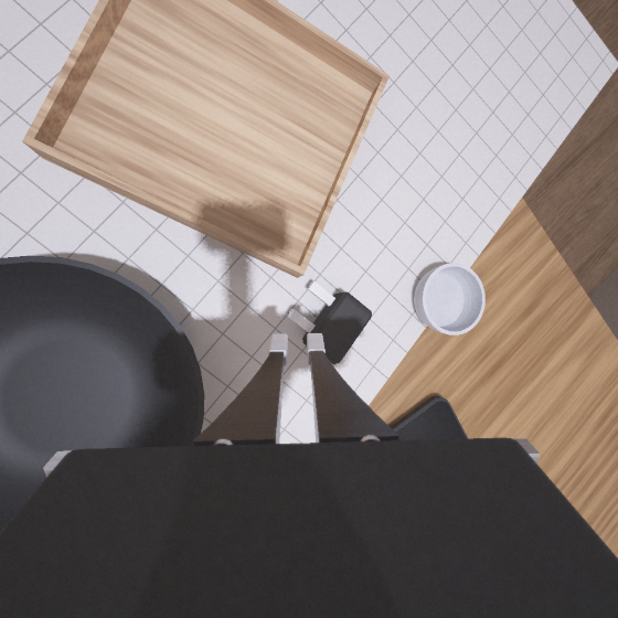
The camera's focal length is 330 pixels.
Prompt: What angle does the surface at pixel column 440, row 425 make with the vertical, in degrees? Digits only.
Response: 90

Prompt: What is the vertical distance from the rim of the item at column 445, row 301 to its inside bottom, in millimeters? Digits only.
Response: 15

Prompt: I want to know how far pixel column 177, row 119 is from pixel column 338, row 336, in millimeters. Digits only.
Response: 164

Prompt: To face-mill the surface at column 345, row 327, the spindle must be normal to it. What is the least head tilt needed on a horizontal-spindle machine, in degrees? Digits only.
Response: 90

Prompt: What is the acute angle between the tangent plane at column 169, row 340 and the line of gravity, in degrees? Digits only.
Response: 38

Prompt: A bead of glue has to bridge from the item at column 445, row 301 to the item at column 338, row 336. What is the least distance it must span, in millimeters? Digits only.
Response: 39

